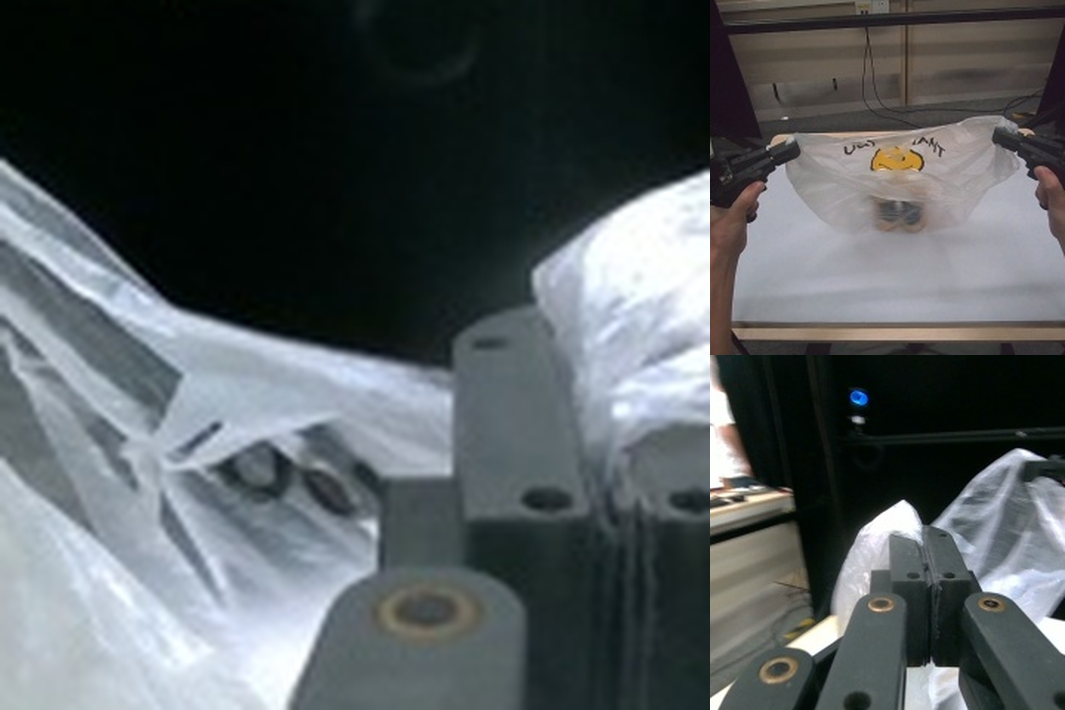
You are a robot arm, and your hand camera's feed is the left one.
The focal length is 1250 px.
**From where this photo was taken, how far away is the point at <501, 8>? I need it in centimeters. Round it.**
approx. 166 cm

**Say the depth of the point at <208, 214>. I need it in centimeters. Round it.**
approx. 155 cm

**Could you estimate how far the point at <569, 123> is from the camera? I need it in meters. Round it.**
approx. 1.65 m

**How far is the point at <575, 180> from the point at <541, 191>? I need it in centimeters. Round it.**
approx. 5 cm

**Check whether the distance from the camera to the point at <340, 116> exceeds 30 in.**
yes

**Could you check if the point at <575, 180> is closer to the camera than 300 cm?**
yes

